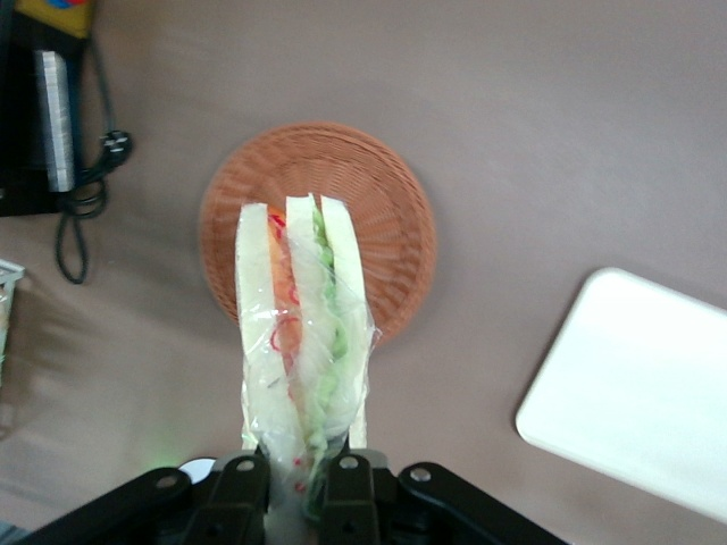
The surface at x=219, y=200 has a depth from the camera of 55 cm.
